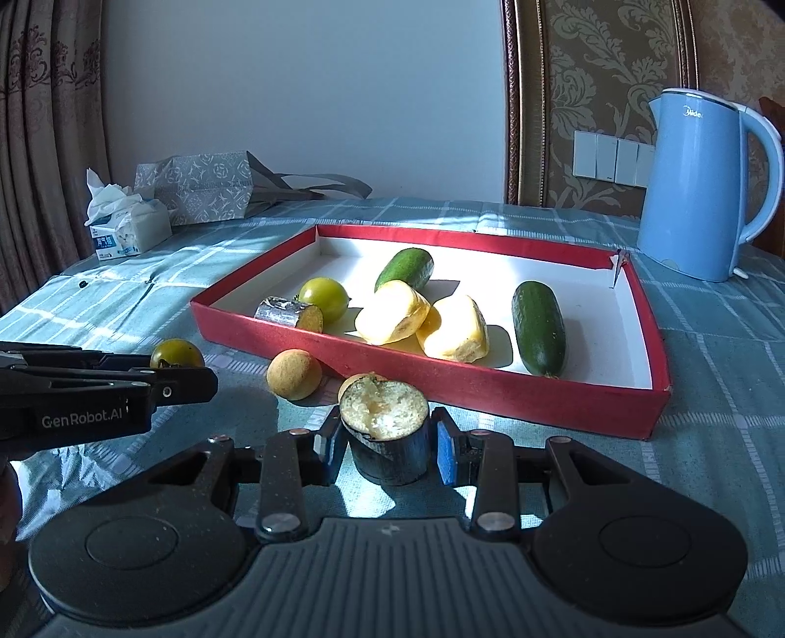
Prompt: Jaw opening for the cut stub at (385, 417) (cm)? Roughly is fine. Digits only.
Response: 3

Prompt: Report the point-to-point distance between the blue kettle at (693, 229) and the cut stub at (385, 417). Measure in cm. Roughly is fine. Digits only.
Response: 43

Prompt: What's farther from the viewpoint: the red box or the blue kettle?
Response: blue kettle

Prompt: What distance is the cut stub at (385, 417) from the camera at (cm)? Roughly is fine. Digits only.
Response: 12

